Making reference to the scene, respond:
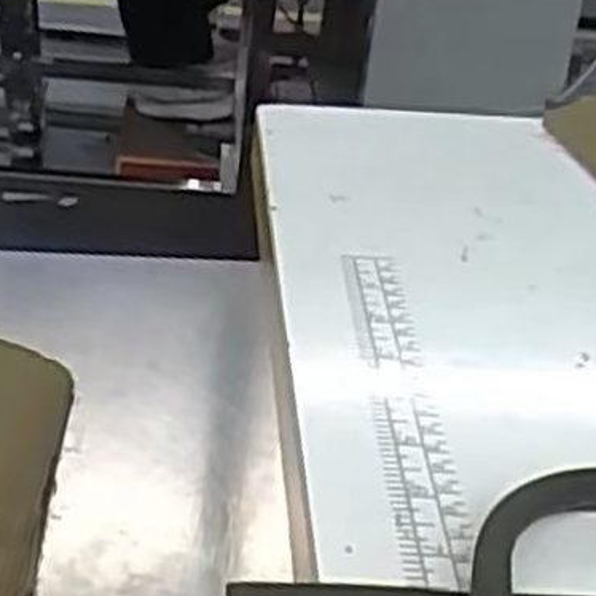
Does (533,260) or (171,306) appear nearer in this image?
(533,260)

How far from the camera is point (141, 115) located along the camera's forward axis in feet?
7.784

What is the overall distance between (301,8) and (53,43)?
61.4 centimetres

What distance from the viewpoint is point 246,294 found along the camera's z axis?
38.26 inches

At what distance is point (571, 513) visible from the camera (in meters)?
0.365

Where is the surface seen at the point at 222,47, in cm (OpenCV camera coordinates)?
(-16.5, -55.0, 253.7)

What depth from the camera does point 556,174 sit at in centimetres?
60.2

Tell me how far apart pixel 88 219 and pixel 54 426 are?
1049mm

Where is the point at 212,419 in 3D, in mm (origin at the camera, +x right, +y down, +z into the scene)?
(-60, 85, 830)

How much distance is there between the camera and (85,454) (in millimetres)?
786

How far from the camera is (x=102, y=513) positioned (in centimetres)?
73.6

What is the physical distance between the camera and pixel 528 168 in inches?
24.17

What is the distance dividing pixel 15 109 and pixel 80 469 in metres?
1.630

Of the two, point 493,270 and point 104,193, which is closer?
point 493,270

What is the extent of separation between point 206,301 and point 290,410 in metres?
0.539

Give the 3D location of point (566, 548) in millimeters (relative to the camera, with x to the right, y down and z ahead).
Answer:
(77, 72, 351)

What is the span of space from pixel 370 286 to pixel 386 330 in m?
0.034

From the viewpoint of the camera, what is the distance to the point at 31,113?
88.79 inches

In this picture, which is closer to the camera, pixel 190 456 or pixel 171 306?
pixel 190 456

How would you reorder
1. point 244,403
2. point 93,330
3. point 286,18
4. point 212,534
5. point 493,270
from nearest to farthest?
1. point 493,270
2. point 212,534
3. point 244,403
4. point 93,330
5. point 286,18

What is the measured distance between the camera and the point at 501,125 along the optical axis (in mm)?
654

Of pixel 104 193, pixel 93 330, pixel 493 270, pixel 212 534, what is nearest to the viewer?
pixel 493 270

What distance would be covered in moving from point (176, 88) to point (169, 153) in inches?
7.26
